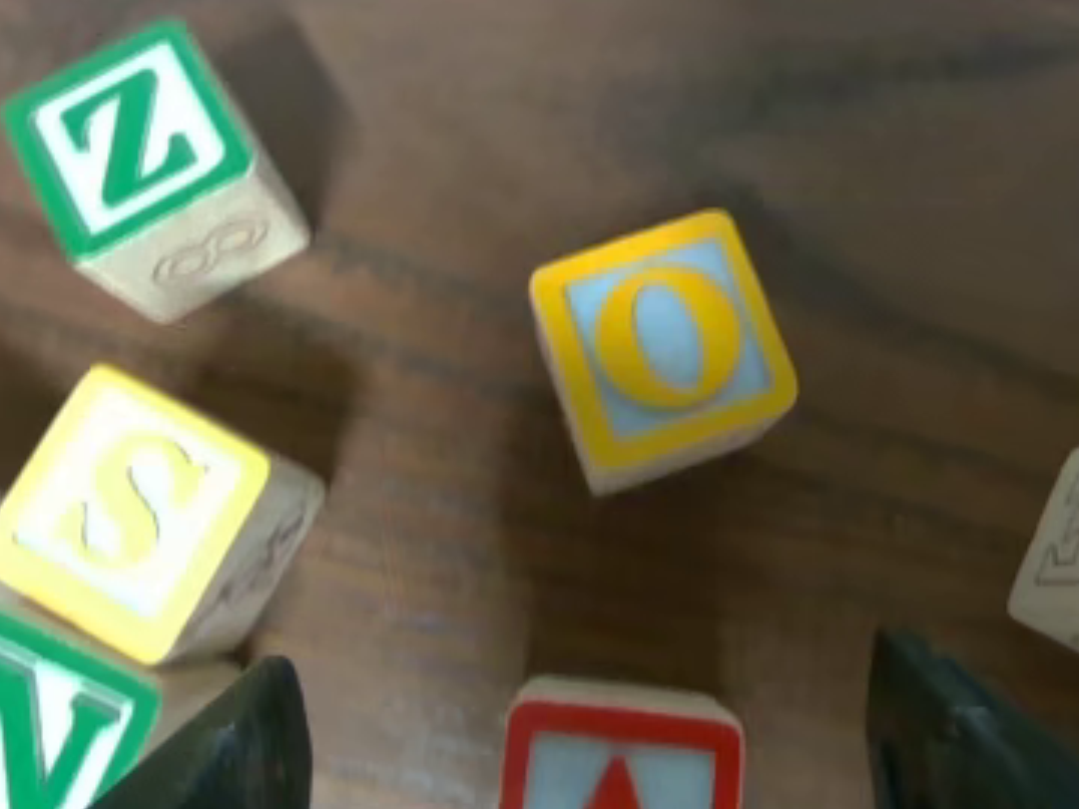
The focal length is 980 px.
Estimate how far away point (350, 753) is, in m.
0.148
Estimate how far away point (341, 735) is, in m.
0.149
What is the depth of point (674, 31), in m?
0.175
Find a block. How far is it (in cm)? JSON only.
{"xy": [668, 362], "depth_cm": 13.0}
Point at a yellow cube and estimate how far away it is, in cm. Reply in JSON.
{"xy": [154, 518], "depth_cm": 12.7}
